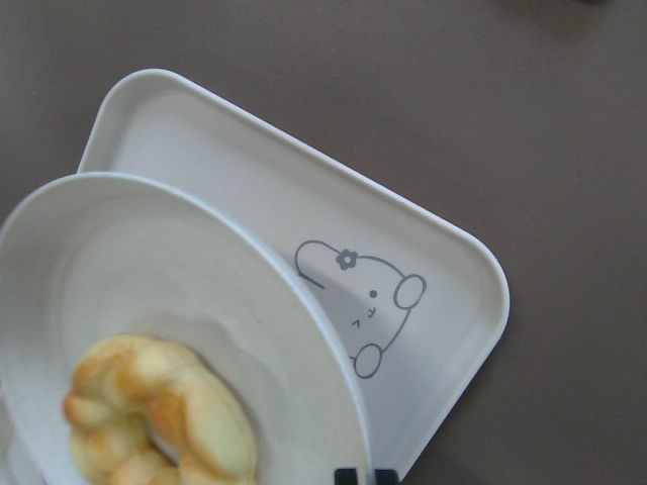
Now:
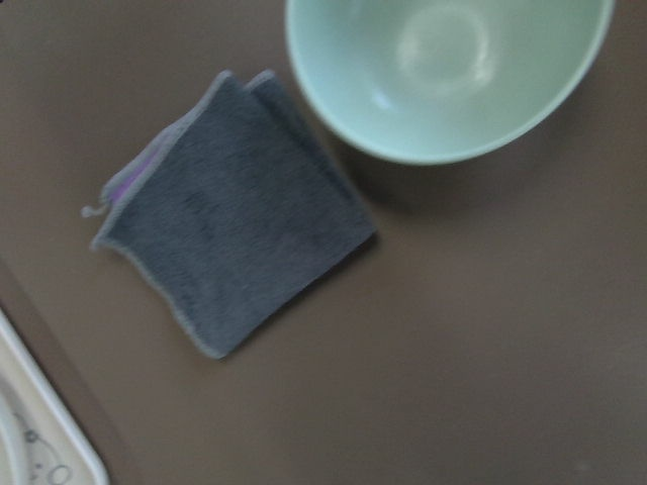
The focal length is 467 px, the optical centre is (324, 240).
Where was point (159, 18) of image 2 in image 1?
out of view
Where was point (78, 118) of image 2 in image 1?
out of view
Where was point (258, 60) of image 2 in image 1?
out of view
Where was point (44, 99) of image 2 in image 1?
out of view
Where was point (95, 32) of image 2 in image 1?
out of view
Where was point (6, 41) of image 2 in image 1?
out of view
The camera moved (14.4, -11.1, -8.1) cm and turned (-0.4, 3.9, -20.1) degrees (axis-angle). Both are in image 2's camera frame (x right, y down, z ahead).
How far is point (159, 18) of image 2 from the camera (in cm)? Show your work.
Match in image 1: out of view, so can't triangulate
Depth by eye ≈ 29.0 cm
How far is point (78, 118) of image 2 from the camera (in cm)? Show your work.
Match in image 1: out of view, so can't triangulate
Depth by eye ≈ 30.5 cm
